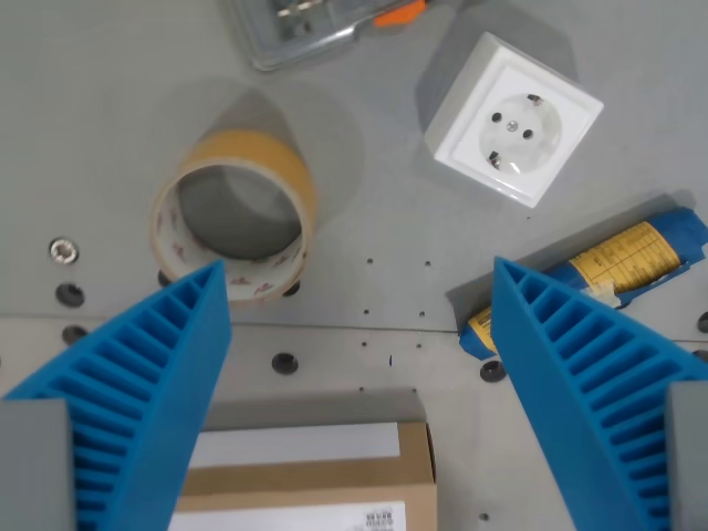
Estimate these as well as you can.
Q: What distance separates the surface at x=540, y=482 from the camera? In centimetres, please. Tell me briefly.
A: The surface at x=540, y=482 has a depth from the camera of 49.8 centimetres.
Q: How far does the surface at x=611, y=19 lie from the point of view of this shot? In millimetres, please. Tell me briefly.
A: The depth of the surface at x=611, y=19 is 354 millimetres.
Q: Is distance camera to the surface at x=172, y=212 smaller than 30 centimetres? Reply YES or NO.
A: NO
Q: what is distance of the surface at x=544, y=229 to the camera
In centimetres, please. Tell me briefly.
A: Along the camera's viewing axis, the surface at x=544, y=229 is 40.7 centimetres out.
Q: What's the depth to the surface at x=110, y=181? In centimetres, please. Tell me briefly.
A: Along the camera's viewing axis, the surface at x=110, y=181 is 39.1 centimetres out.
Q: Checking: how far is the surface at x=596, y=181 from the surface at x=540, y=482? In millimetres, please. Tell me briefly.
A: As the crow flies, the surface at x=596, y=181 to the surface at x=540, y=482 is 234 millimetres.
